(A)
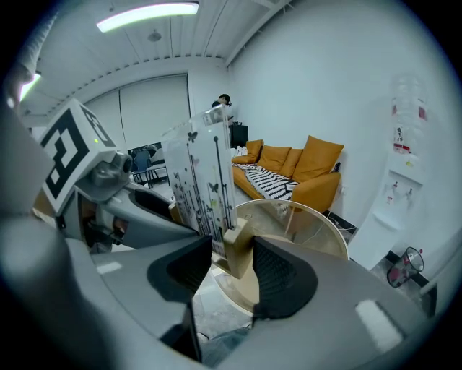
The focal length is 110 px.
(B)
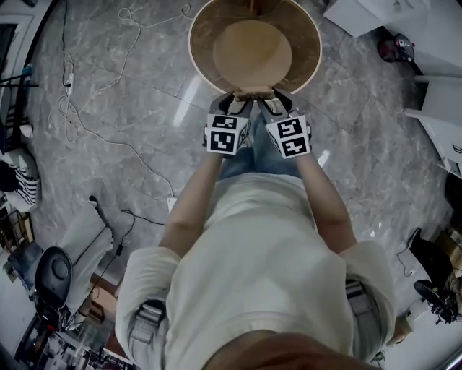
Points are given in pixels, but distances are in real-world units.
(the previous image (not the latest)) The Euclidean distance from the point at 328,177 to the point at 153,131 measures 128 inches.
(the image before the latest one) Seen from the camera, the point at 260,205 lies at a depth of 26 inches.
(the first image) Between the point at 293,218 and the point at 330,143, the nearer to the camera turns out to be the point at 293,218.
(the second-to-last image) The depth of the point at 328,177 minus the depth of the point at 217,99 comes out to -61 inches.
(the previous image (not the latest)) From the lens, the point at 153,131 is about 85 inches away.
